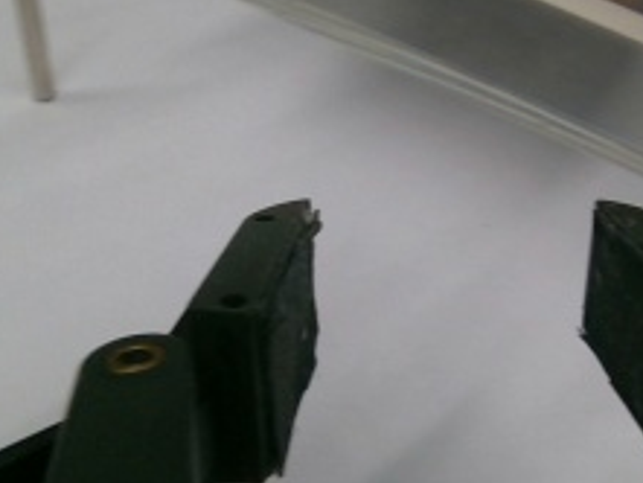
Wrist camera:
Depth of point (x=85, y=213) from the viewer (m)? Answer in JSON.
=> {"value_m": 0.183}
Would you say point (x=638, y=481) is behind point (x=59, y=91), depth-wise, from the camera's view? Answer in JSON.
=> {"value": false}
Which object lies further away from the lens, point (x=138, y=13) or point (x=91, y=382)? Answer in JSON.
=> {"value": "point (x=138, y=13)"}
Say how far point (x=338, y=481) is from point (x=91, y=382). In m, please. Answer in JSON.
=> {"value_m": 0.089}
